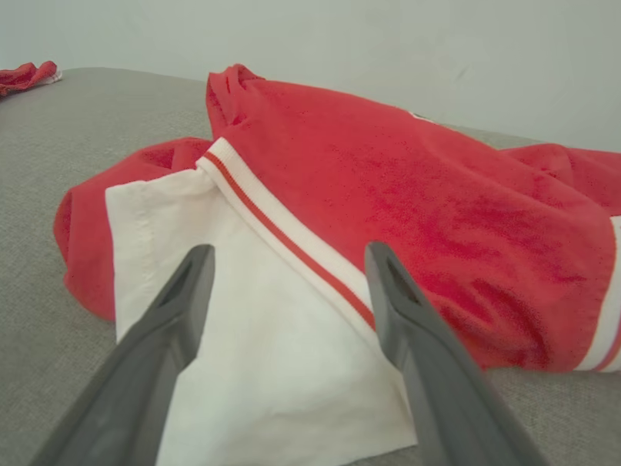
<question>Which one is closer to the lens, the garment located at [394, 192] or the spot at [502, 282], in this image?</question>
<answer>the spot at [502, 282]</answer>
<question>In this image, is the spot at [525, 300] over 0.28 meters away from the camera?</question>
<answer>No.</answer>
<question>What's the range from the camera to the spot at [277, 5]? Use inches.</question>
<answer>It's roughly 20.9 inches from the lens.</answer>
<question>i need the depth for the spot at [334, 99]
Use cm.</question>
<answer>Estimated at 18.3 centimeters.</answer>
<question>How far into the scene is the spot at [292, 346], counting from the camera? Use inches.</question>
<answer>It's roughly 5.2 inches from the lens.</answer>
